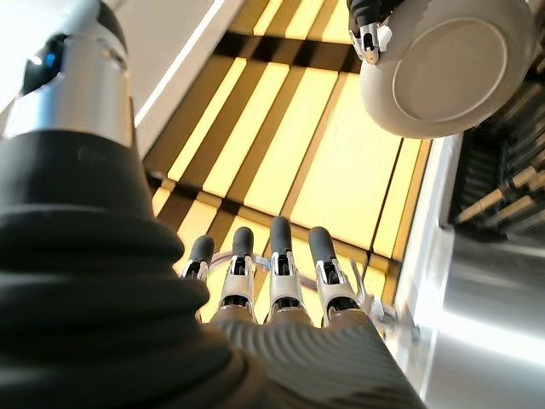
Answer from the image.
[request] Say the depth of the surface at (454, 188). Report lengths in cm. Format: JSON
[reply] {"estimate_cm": 49.2}
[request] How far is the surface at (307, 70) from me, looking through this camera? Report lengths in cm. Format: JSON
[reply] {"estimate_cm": 93.5}
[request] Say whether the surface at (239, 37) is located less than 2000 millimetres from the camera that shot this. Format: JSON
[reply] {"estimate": true}
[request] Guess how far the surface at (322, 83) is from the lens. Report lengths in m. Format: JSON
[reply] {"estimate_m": 0.887}
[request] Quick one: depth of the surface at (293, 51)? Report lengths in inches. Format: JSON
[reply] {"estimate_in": 37.3}
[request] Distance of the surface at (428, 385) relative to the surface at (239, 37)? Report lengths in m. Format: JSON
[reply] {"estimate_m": 1.095}
